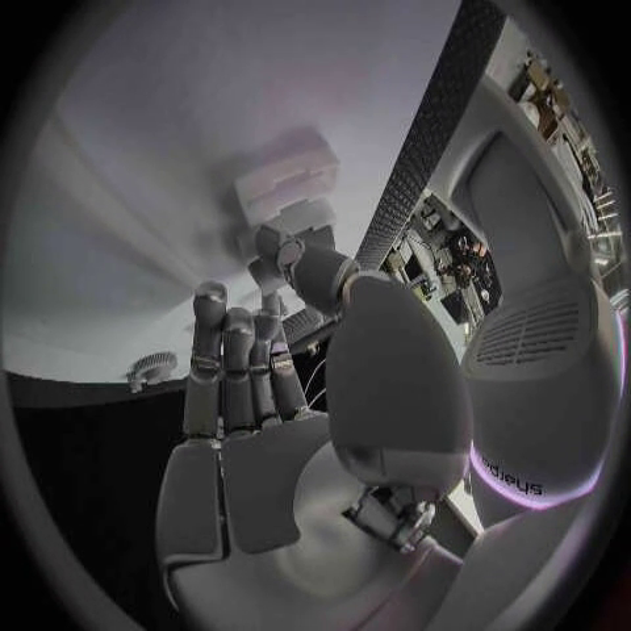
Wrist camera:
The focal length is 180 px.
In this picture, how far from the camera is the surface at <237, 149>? 0.060 metres
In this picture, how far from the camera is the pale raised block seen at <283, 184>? 0.088 metres
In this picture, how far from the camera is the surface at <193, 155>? 0.052 metres
